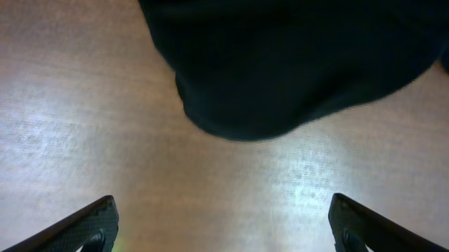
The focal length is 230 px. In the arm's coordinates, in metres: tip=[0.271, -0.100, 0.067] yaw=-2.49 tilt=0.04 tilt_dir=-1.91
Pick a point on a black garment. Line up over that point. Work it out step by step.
Black garment: at (278, 61)
Going straight down, the gripper lands at: (220, 126)
Offset right in the image ≈ 0.031 m
Offset up in the image ≈ 0.051 m
Image right, in the arm's axes = (cos(yaw), sin(yaw)) = (cos(-2.49), sin(-2.49)) = (-0.795, -0.606)
Image up, in the arm's axes = (-sin(yaw), cos(yaw)) = (0.606, -0.795)
Move = offset right × image right + offset up × image up = 0.031 × (-0.795, -0.606) + 0.051 × (0.606, -0.795) = (0.006, -0.059) m
Target = tip + move = (0.271, -0.100) + (0.006, -0.059) = (0.277, -0.159) m
Distance to move = √(0.006² + (-0.059)²) = 0.059 m
Already lined up (within 0.02 m)? 0.059 ≥ 0.02, so no
